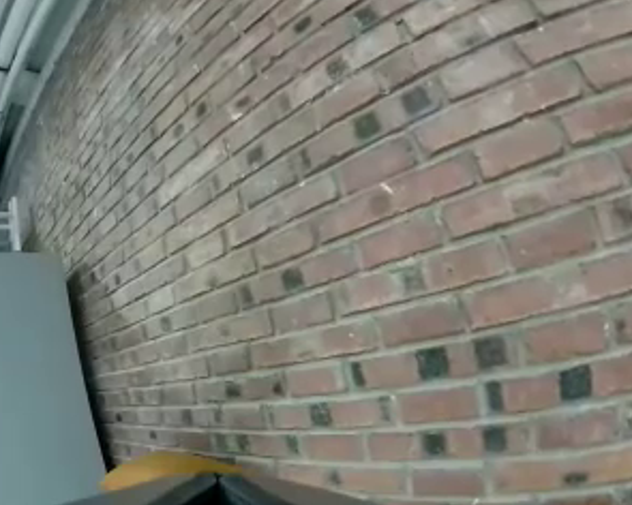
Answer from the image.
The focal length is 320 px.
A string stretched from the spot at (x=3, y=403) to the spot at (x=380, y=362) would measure 949 mm.
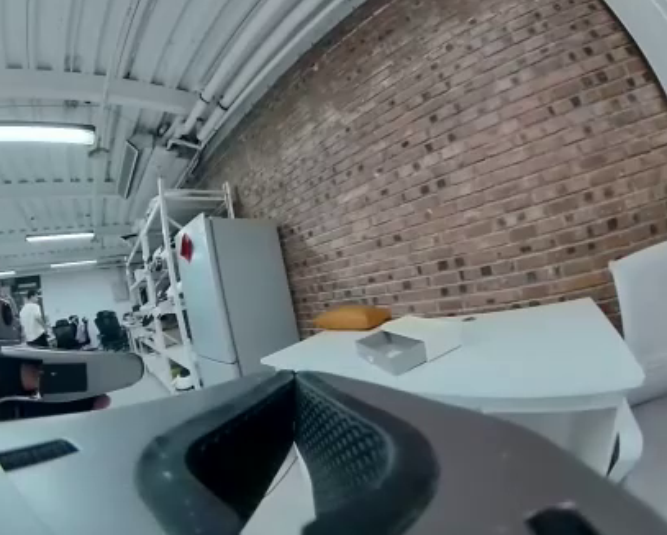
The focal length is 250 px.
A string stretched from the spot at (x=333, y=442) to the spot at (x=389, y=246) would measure 1214 mm.
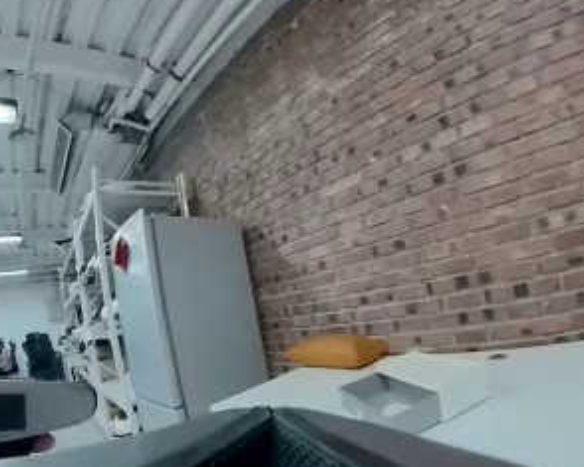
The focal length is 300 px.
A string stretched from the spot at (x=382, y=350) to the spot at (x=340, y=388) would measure 431 mm.
